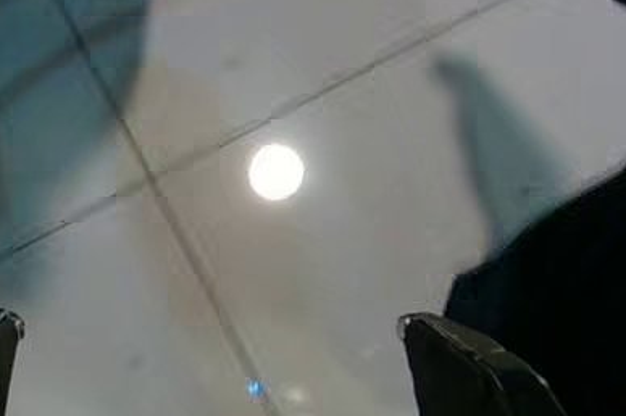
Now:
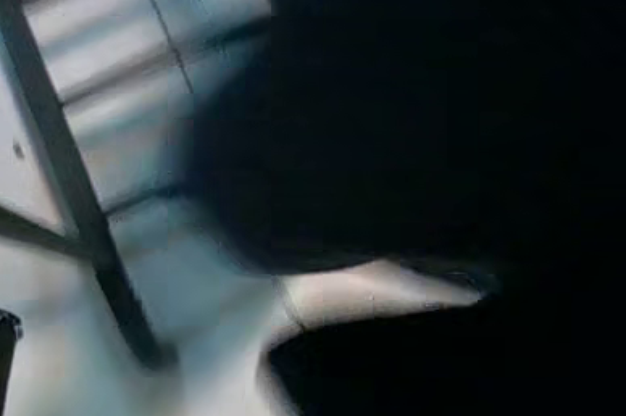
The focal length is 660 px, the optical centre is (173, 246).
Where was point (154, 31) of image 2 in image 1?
out of view
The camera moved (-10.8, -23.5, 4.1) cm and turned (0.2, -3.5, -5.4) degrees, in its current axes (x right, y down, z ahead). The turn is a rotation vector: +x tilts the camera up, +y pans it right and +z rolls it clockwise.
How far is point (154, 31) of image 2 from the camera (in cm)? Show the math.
Same point in image 1: out of view, so can't triangulate
Depth ≈ 66.9 cm
